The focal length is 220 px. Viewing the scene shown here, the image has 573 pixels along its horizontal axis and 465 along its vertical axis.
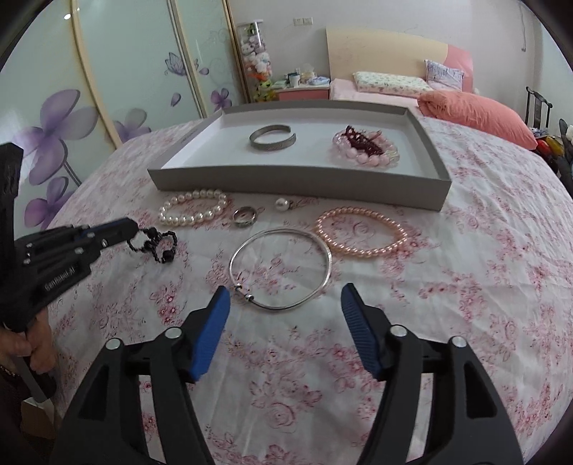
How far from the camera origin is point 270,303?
5.45 inches

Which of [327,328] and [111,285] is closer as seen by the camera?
[327,328]

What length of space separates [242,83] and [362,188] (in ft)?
7.602

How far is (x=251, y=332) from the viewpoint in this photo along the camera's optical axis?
0.416 feet

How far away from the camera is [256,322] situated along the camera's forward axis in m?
0.131

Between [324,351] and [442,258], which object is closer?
[324,351]

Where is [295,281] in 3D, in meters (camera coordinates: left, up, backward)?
(-0.007, -0.033, -0.146)

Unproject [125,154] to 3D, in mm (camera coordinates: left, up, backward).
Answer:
(403, 195, -419)

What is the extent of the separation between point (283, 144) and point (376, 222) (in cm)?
16.0

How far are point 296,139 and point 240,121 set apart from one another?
14.1 centimetres

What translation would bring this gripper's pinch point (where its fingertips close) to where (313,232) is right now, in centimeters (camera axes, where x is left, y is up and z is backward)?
(-2.0, 3.7, -4.4)

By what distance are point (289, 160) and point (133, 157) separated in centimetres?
37.2

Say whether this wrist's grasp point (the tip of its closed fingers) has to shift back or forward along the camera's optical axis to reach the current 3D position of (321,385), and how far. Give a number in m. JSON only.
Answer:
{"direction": "back", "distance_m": 0.030}

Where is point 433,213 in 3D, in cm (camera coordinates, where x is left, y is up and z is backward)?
(-13.3, 1.7, -16.7)

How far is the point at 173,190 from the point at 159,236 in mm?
81

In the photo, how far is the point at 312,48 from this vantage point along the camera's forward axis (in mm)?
1524

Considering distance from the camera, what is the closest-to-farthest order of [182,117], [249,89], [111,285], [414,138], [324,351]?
[324,351] → [111,285] → [414,138] → [182,117] → [249,89]

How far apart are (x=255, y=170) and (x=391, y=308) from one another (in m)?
0.153

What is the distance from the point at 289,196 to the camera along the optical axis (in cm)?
20.4

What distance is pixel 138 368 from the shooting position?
0.056m

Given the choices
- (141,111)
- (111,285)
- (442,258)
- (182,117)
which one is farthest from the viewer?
(182,117)

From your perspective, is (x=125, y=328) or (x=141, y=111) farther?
(x=141, y=111)

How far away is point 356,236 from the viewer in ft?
0.537

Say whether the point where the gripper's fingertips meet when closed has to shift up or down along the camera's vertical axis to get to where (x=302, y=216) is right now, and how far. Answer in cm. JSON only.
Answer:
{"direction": "up", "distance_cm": 5.0}

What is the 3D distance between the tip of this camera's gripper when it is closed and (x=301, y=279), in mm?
21

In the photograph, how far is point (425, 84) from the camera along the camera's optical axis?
4.123 feet

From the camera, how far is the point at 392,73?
146.5 centimetres
